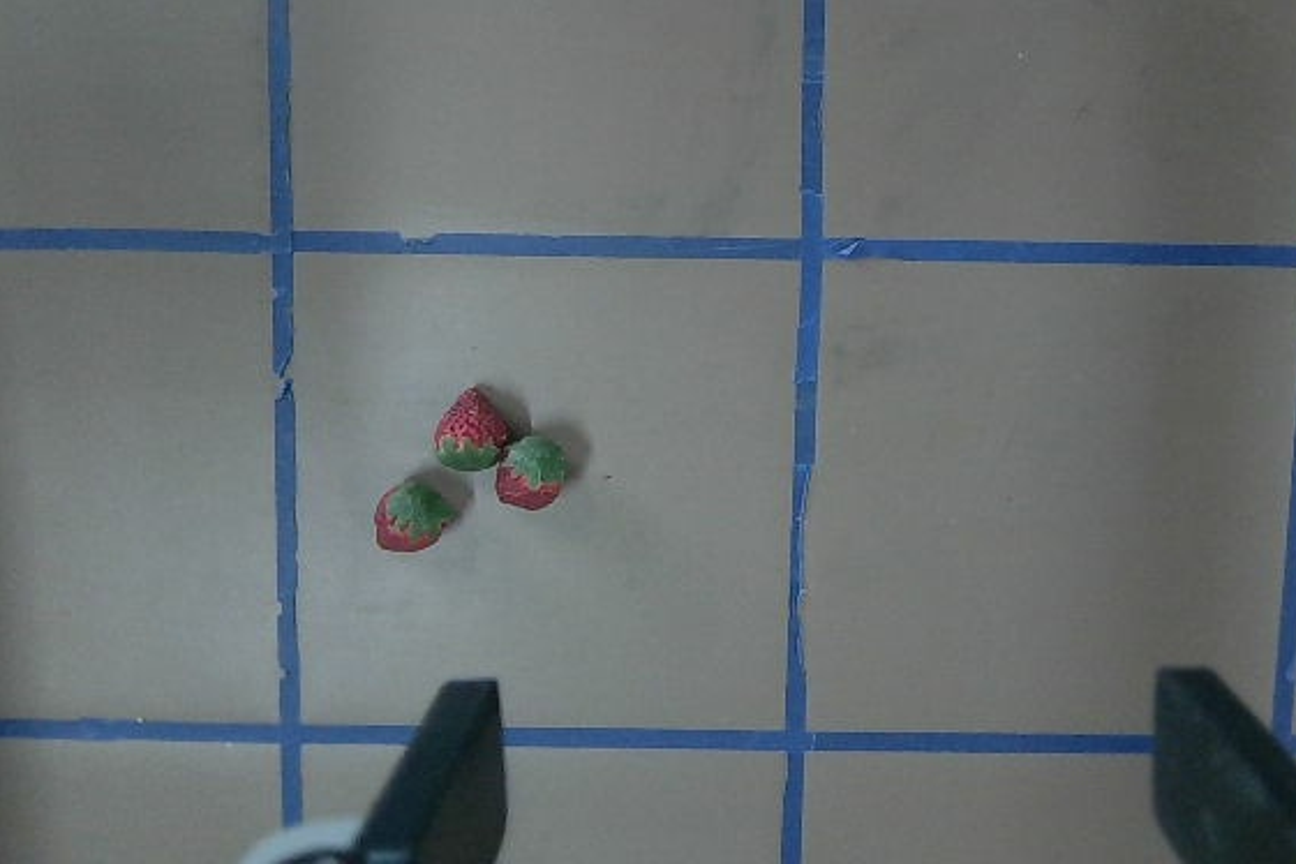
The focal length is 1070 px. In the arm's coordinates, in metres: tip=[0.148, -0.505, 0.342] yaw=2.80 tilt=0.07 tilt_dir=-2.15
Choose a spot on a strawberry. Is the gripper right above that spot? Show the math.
Strawberry: pixel (472, 435)
Spot straight below the gripper: (762, 413)
Error right in the picture ≈ -0.129 m
Error up in the picture ≈ -0.004 m
Picture right, in the arm's axes = (cos(yaw), sin(yaw)) = (cos(2.80), sin(2.80)) = (-0.942, 0.335)
Picture up, in the arm's axes = (-sin(yaw), cos(yaw)) = (-0.335, -0.942)
Move = error right × picture right + error up × picture up = -0.129 × (-0.942, 0.335) + (-0.004) × (-0.335, -0.942) = (0.123, -0.039) m
Target = tip + move = (0.148, -0.505) + (0.123, -0.039) = (0.271, -0.544) m
Distance to move = √(0.123² + (-0.039)²) = 0.129 m
Lined up (within 0.02 m)? 0.129 ≥ 0.02, so no
